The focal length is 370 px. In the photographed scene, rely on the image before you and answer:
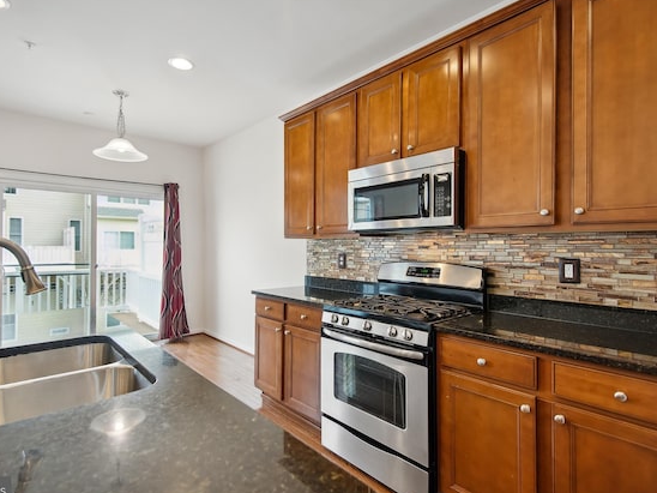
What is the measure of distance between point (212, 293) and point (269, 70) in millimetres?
3144

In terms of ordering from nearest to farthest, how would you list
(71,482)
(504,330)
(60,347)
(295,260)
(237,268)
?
(71,482) < (60,347) < (504,330) < (295,260) < (237,268)

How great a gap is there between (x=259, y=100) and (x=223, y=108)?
452 millimetres

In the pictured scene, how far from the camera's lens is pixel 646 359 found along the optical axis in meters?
1.30

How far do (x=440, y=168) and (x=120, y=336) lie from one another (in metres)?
1.76

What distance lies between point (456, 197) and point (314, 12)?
1379 millimetres

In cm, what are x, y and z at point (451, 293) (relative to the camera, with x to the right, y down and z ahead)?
(75, 29, 231)

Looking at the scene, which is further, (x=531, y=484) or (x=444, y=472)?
(x=444, y=472)

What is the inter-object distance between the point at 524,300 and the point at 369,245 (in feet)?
3.80

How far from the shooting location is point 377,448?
1997 mm

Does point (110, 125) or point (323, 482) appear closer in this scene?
point (323, 482)

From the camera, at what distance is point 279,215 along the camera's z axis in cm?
387

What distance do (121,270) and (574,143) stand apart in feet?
16.0

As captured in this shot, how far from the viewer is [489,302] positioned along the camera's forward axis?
2186 millimetres

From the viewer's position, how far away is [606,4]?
161 cm

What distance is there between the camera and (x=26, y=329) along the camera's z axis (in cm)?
157

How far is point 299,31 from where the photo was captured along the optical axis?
7.88ft

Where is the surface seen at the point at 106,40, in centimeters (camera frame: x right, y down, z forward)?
(-150, -139, 243)

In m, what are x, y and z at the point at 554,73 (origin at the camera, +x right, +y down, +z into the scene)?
(1.02, -0.78, 1.74)

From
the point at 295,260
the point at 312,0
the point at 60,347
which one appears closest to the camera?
the point at 60,347

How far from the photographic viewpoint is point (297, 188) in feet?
9.99

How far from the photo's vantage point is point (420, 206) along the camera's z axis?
85.1 inches

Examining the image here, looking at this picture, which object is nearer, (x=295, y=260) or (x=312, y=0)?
(x=312, y=0)
